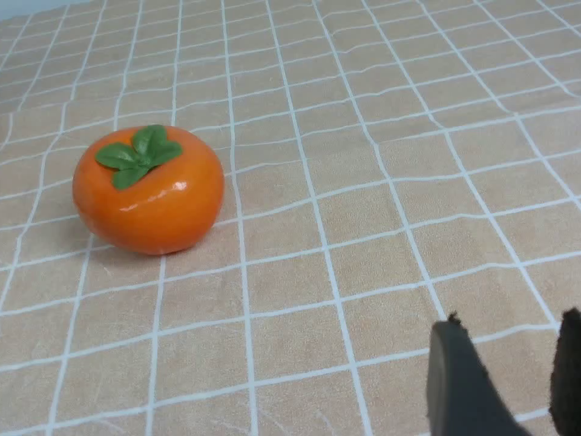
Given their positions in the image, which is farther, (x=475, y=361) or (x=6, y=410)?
(x=6, y=410)

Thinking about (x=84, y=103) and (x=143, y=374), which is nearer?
(x=143, y=374)

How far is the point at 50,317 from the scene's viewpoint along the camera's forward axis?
305mm

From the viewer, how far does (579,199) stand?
0.997 feet

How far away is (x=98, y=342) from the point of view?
285 mm

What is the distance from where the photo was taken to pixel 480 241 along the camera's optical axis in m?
0.293

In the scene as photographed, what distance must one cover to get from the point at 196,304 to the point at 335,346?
80 mm

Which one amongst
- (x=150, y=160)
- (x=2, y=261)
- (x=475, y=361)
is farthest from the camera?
(x=2, y=261)

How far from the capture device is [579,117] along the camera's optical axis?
35.8cm

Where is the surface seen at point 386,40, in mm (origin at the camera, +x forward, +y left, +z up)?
(485, -84, 155)

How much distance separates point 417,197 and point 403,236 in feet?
0.109

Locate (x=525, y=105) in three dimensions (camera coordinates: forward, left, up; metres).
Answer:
(0.378, -0.160, 0.077)

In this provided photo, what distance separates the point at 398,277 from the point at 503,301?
0.052 m

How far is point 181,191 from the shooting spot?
291 millimetres

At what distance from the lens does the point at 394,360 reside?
248 mm

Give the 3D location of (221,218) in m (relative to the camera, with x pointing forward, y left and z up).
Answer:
(0.342, 0.043, 0.000)

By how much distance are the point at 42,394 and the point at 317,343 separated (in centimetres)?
13.6

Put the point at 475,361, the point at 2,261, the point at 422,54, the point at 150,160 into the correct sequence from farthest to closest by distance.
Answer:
the point at 422,54
the point at 2,261
the point at 150,160
the point at 475,361

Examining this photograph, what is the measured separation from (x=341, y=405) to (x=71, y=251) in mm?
200

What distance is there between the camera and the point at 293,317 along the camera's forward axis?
10.86 inches

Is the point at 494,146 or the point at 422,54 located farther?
the point at 422,54

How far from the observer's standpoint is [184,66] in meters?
0.518

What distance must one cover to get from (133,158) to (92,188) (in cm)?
2.8
